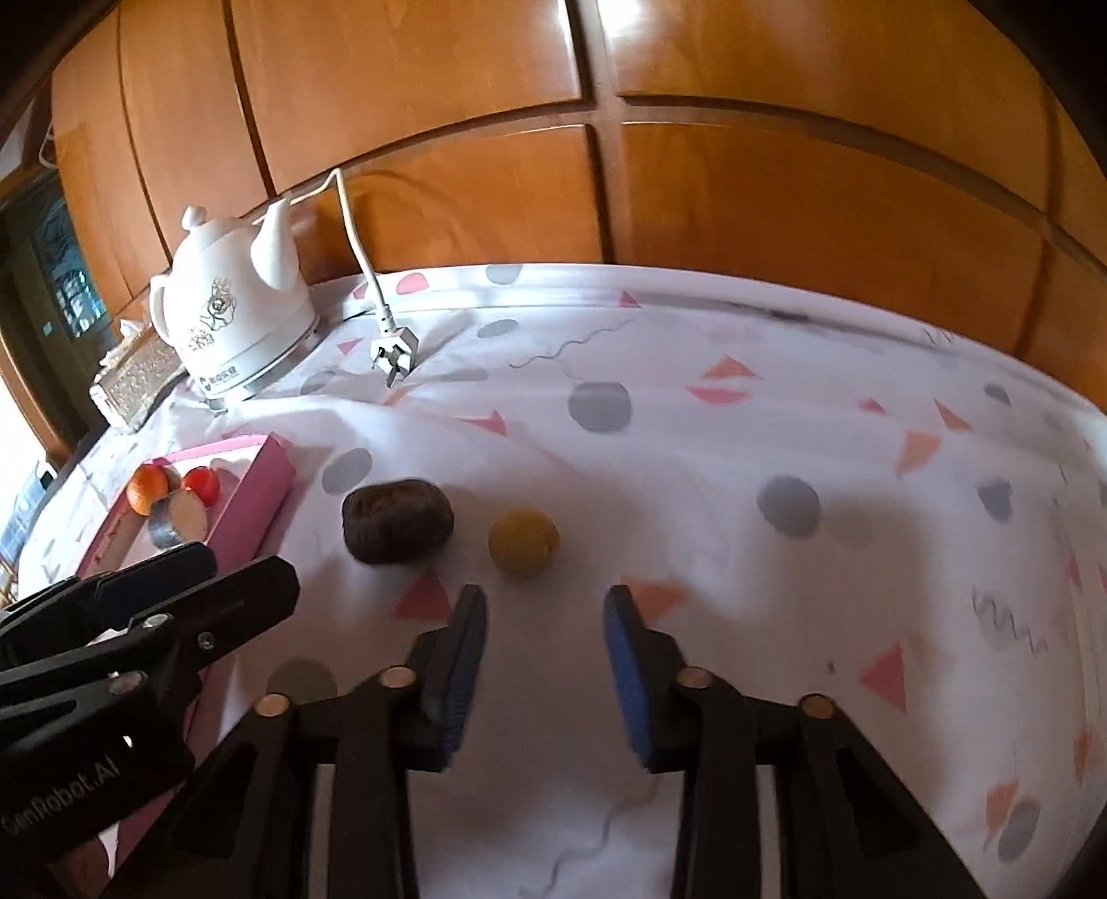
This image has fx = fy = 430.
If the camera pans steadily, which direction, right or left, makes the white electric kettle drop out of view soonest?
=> right
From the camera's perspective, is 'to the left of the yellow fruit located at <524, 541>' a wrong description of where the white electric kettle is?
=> no
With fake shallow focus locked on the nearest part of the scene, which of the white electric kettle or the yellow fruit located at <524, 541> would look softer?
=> the white electric kettle
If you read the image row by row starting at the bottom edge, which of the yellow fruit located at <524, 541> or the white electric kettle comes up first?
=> the yellow fruit
